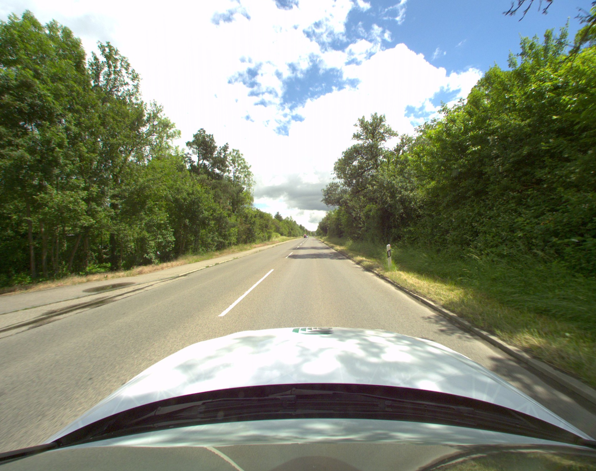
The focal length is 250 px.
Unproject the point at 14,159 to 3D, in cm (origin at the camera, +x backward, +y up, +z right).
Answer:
(-982, 285, -1070)

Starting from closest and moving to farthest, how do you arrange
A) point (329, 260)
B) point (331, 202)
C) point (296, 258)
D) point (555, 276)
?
1. point (555, 276)
2. point (329, 260)
3. point (296, 258)
4. point (331, 202)

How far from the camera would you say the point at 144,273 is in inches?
506

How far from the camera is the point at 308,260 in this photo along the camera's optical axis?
15314mm

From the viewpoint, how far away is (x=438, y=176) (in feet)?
33.8

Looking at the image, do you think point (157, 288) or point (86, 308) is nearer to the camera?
point (86, 308)

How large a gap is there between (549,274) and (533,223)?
2519mm

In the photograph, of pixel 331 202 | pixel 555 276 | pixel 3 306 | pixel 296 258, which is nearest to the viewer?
pixel 555 276

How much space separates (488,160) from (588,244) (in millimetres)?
5361

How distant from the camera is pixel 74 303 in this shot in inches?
282

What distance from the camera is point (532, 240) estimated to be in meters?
6.39

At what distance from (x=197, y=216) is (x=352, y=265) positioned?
12903 mm

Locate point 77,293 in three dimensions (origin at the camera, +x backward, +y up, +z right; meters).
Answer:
(-8.21, -1.84, -7.02)

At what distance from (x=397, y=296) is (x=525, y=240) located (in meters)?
4.33

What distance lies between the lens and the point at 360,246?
2288cm

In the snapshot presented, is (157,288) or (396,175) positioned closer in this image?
(157,288)

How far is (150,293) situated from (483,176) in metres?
13.0

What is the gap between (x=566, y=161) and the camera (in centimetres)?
731

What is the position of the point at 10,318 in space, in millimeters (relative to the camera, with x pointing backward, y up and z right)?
(-5838, -1837, -6430)

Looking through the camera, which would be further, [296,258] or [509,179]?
[296,258]

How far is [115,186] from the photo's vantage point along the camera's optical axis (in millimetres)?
12833

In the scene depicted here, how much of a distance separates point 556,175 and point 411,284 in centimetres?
534

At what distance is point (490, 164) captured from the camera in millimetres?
8930
